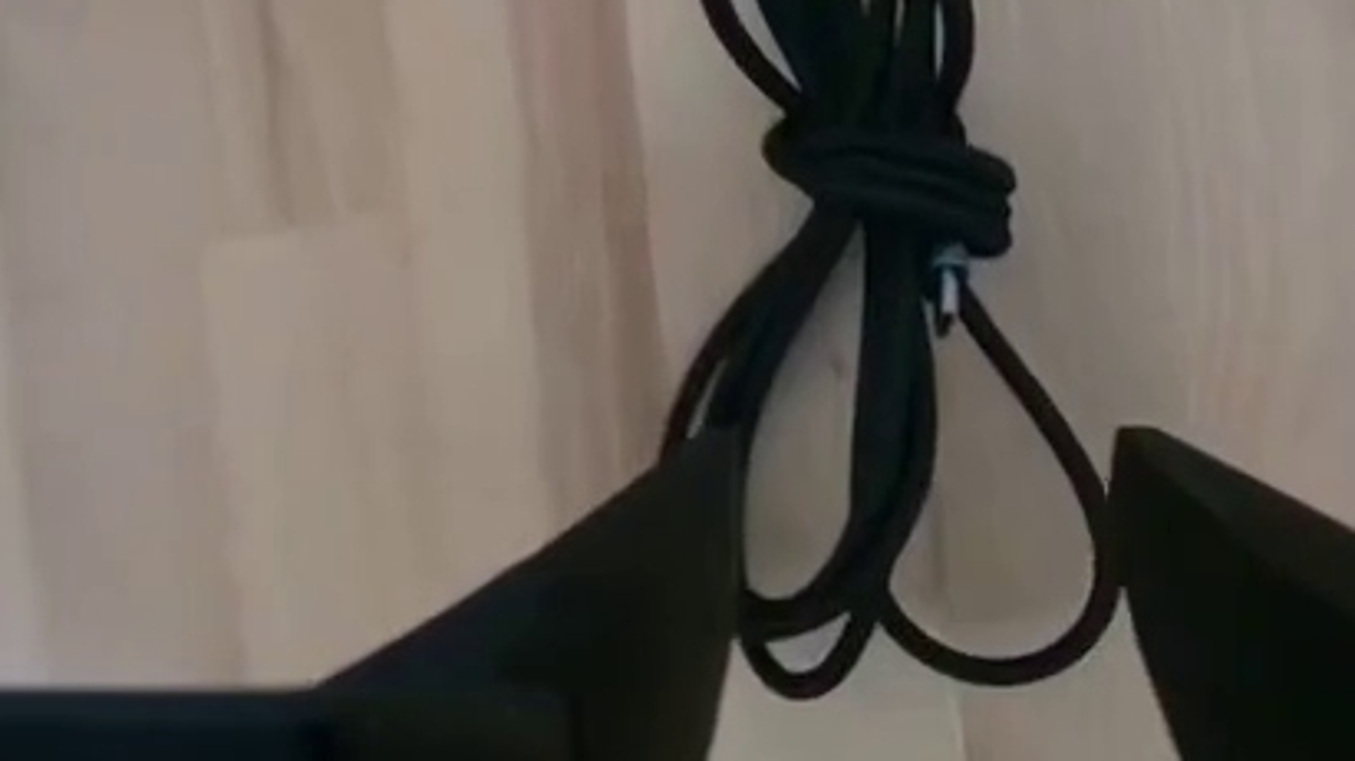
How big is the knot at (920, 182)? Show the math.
True size ≈ 3.8 cm
Edge pixels: (767, 142), (1009, 206)
Size in pixels = √((1009 − 767)² + (206 − 142)²) = 250 px
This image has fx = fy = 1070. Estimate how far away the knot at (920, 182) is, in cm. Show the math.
Distance = focal length × true size ÷ size in pixels = 1070 × 3.8 ÷ 250 = 16.3 cm
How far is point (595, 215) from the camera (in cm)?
19.6
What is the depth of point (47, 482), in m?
0.218
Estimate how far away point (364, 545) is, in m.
0.206
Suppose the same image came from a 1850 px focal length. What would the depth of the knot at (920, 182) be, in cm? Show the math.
Distance = focal length × true size ÷ size in pixels = 1850 × 3.8 ÷ 250 = 28.1 cm
